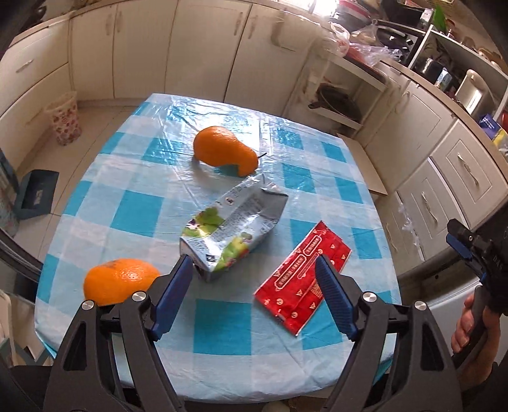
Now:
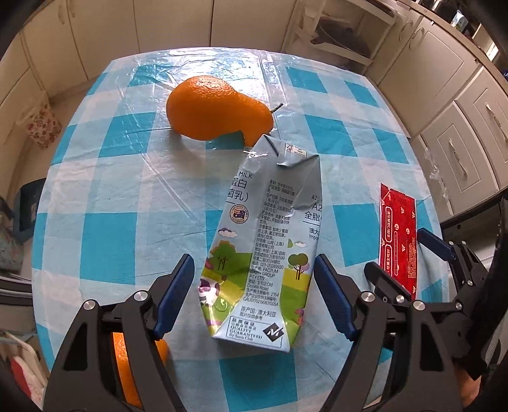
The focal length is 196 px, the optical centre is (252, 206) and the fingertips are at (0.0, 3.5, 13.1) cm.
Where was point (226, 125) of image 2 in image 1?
[229, 160]
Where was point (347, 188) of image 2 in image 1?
[303, 211]
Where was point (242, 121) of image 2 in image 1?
[239, 159]
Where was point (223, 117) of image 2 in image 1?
[228, 155]
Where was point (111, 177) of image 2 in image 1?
[148, 173]
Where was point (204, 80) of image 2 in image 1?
[220, 129]
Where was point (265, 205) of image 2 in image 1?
[244, 204]
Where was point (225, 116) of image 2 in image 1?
[229, 154]
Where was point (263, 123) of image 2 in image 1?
[252, 163]
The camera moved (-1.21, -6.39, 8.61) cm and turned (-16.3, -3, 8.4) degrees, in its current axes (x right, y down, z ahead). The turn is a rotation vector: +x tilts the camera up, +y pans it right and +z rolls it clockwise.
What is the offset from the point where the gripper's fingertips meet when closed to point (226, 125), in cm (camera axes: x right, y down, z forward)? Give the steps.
Same point in image 1: (229, 160)
Lens distortion: too large to triangulate
Estimated depth ~ 15.0 cm
Right of the camera ~ -2.1 cm
Down from the camera ~ -6.6 cm
Offset = (right, down, depth) - fingertips = (-2.1, -6.6, 15.0) - (0.0, 3.5, 13.1) = (-2.1, -10.1, 1.9) cm
Between the fingers? no
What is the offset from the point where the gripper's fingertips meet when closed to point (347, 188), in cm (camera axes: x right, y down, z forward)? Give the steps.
Same point in image 1: (303, 211)
Lens distortion: small
Without the rotation = (303, 211) rotated by (16.3, 3, -8.4) degrees = (312, 145)
Parallax in y = 145 - 188 = -43 px
Pixels from centre = 145 - 206 = -61 px
Depth = (focal length * move down - pixels from centre * move ahead) / parallax = (196 * (-6.39) - (-61) * 8.61) / (-43) = (-1252.44 - (-525.21)) / (-43) = -727.23 / (-43) = 16.9 cm
Right of the camera ~ 9.0 cm
Down from the camera ~ -1.6 cm
Offset = (right, down, depth) - fingertips = (9.0, -1.6, 16.9) - (0.0, 3.5, 13.1) = (9.0, -5.1, 3.8) cm
Between the fingers? no
